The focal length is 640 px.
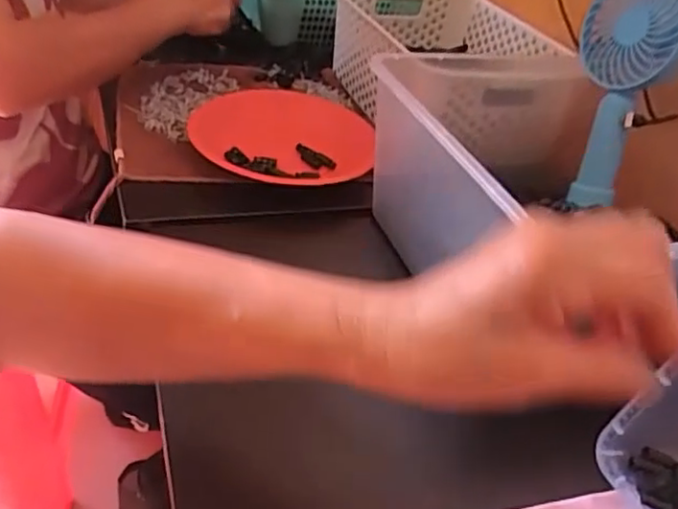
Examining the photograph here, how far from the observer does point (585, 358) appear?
0.264m

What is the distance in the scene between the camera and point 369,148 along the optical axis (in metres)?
0.705

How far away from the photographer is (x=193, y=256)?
1.055ft

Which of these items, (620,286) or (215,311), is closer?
(620,286)

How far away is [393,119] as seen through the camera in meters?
0.751

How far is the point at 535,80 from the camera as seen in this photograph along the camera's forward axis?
66.7 cm

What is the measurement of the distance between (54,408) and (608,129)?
909 millimetres

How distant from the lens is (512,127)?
2.348ft

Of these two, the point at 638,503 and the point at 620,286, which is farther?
the point at 638,503

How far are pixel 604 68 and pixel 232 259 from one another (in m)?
0.471

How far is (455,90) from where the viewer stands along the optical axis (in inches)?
26.04

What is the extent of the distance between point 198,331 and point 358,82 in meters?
0.598

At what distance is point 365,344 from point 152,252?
0.405 ft

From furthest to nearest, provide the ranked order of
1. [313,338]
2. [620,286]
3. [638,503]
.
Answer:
[638,503], [313,338], [620,286]

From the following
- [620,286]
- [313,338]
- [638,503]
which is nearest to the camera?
[620,286]

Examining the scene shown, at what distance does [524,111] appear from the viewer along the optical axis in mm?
699

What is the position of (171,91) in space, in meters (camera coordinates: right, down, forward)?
(-0.204, -0.193, 0.764)

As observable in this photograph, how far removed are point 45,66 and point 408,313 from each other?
0.542 metres

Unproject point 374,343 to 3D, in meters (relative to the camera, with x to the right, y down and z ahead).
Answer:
(0.014, 0.040, 0.281)

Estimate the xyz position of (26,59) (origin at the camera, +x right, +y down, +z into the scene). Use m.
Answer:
(-0.319, -0.196, 0.634)

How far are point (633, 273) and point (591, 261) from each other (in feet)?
0.055

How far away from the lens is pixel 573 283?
0.861 feet
